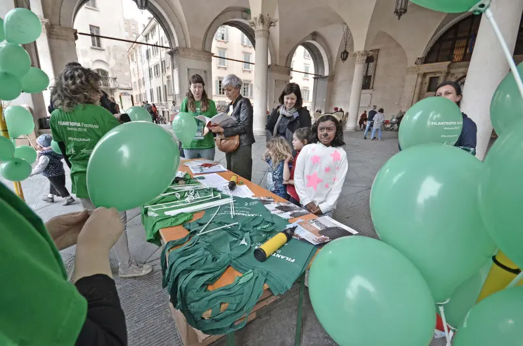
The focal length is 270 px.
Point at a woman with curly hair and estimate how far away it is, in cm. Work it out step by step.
Location: (82, 141)
Edge pixels: (65, 68), (123, 276)
Size in pixels = sqrt((123 - 65)**2 + (276 - 68)**2) = 216 px
True size ~ 146.2 cm
Distance from the camera = focal length * true size / size in pixels = 270 * 146.2 / 216 = 182.8 cm
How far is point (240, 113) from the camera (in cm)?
295.2
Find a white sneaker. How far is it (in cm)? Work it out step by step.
Location: (134, 270)
Edge pixels: (118, 272), (151, 267)
Size in pixels = sqrt((151 - 118)**2 + (272 - 267)**2) = 33 px
True size ~ 27.7 cm
Distance from the camera = focal length * true size / size in pixels = 270 * 27.7 / 33 = 226.6 cm
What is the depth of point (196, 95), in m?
2.98
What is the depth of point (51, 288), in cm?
69.6
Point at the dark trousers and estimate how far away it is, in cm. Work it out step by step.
Location: (240, 161)
Edge pixels: (239, 145), (242, 177)
Size in pixels = sqrt((242 - 239)**2 + (177 - 145)**2) = 32 px
True size ~ 35.9 cm
Distance from the camera = focal length * true size / size in pixels = 270 * 35.9 / 32 = 302.9 cm
